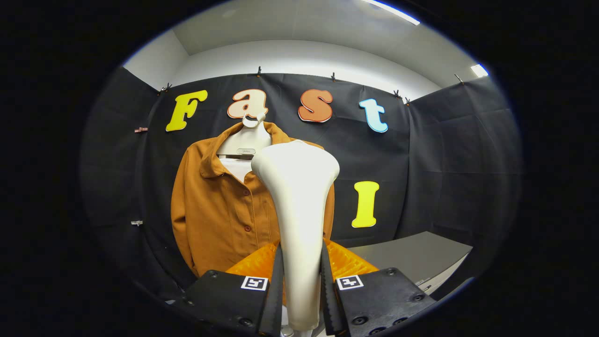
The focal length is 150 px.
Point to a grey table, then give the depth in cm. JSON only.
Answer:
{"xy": [412, 257], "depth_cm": 31.3}

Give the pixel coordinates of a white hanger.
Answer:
[245,140]

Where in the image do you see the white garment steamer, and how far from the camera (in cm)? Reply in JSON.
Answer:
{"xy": [299, 206], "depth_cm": 11.5}

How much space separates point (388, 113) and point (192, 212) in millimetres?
1225

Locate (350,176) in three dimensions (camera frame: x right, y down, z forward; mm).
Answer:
(267, 9, 830)

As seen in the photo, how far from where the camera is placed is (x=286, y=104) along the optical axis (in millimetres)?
776

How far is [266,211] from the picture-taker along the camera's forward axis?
0.328 m

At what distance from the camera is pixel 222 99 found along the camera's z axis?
26.84 inches

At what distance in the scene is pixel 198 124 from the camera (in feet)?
2.132

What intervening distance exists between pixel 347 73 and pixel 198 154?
1153mm

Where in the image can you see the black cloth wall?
(440, 164)

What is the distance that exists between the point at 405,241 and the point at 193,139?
1112 millimetres

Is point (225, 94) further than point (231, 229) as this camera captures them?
Yes

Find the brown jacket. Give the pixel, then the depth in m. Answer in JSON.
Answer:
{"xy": [220, 206], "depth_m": 0.314}

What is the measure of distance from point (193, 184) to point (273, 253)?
0.317 m

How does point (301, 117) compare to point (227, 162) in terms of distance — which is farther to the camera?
point (301, 117)

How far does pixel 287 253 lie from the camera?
0.106 metres

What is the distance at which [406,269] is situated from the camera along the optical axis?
0.261 meters

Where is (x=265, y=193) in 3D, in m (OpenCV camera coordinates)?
(-0.083, 0.048, 0.332)

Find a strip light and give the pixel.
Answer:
(393, 11)

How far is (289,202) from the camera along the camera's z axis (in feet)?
0.382

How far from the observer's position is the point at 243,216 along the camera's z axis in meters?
0.317
